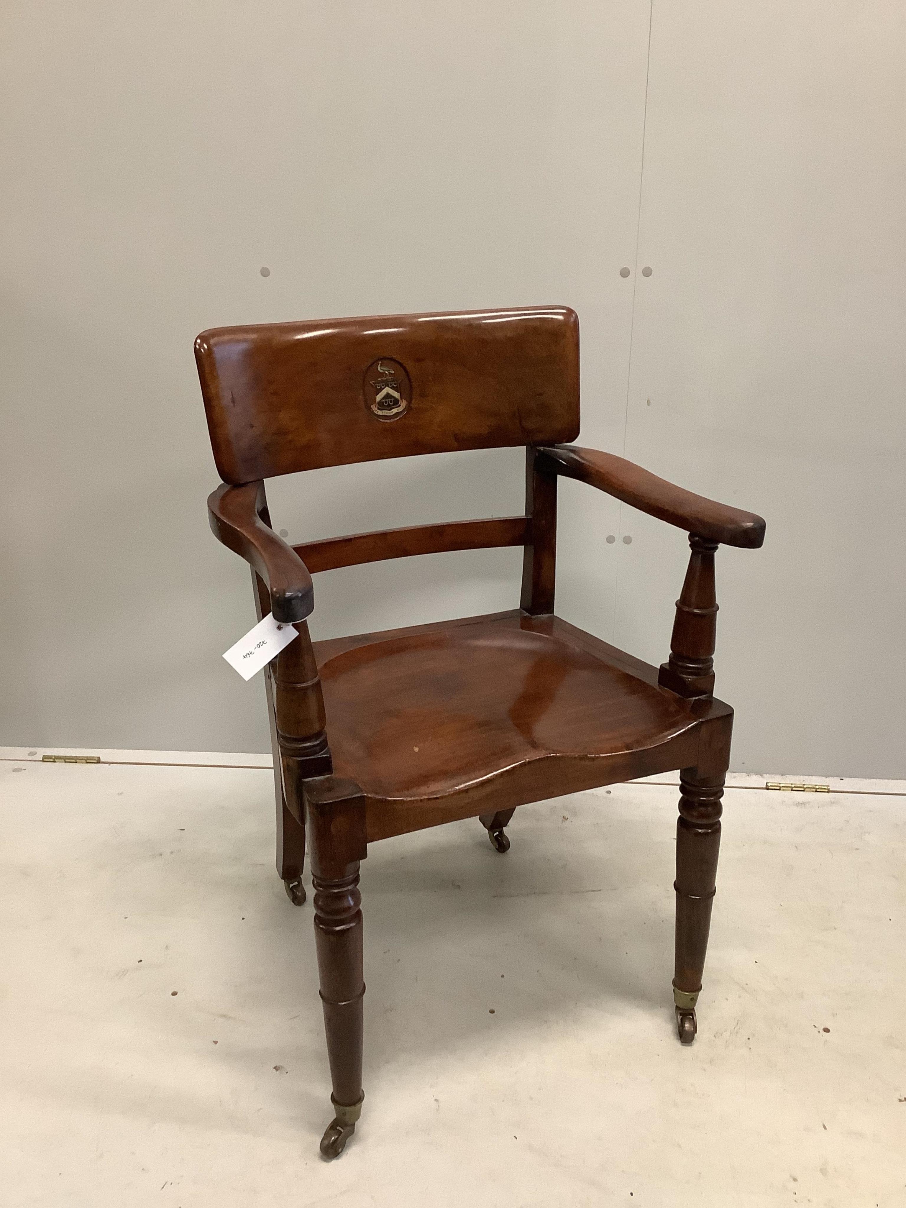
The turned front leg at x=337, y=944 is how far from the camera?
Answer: 161.2 centimetres
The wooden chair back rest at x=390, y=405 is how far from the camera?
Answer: 189.6 centimetres
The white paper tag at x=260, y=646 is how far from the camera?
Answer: 152.1 centimetres
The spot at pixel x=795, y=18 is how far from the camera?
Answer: 204.0 centimetres
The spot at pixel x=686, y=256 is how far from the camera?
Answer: 216.7 centimetres
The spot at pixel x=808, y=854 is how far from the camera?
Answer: 226.3 centimetres
